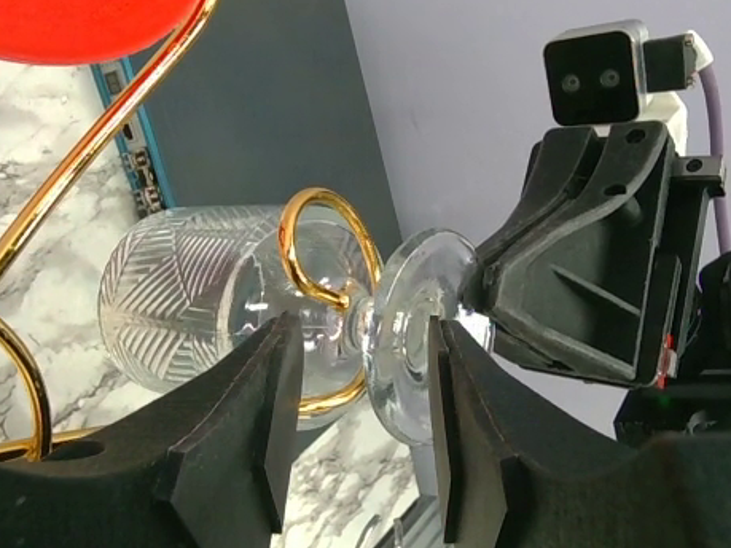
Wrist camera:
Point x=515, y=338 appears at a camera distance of 20 cm.
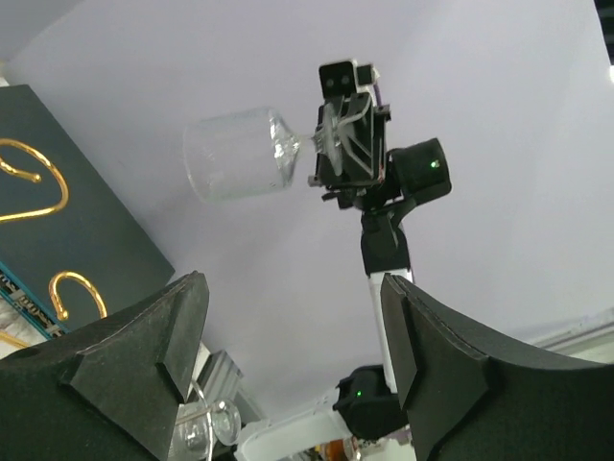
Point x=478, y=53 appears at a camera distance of 62 cm.
